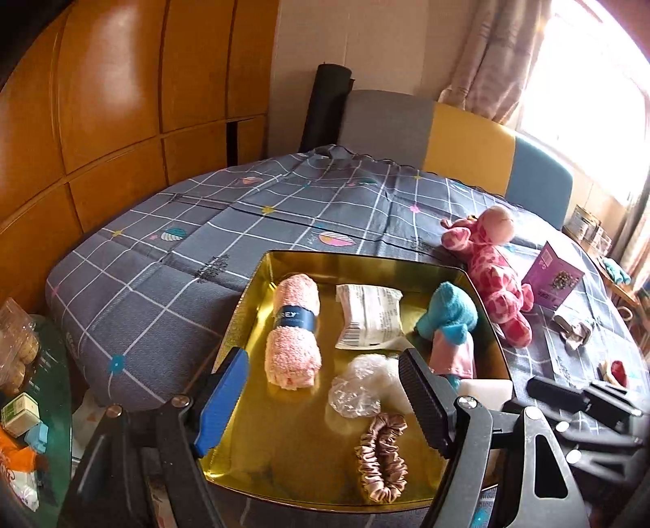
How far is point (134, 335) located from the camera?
0.248 metres

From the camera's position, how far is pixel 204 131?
79.2cm

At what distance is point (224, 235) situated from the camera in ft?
1.408

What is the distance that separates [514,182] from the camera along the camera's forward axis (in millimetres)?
742

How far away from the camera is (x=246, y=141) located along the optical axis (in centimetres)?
106.3

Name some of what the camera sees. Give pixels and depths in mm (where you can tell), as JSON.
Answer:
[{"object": "rolled pink towel", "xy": [293, 331], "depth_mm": 237}, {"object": "glass side table", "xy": [59, 413]}, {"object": "gold tray", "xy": [252, 284], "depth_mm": 276}, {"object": "white packet", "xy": [367, 314], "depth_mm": 264}, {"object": "clear crumpled bag", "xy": [360, 387]}, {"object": "pink satin scrunchie", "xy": [382, 461], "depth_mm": 167}]

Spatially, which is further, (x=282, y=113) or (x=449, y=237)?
(x=282, y=113)

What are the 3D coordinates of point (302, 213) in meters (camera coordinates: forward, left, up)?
(0.510, 0.044, 0.146)

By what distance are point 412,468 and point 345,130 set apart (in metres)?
1.103

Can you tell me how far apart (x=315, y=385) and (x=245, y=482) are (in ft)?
0.390

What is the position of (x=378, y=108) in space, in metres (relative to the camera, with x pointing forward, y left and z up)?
(0.829, -0.232, 0.726)

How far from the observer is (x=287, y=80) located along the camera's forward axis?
101.4cm

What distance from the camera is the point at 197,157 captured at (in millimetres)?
826

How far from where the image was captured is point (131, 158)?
0.540m

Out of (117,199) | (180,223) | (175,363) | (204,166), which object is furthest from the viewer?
(204,166)

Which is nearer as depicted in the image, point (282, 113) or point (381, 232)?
point (381, 232)

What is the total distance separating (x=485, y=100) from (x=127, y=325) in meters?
1.374

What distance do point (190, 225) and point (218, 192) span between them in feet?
0.546
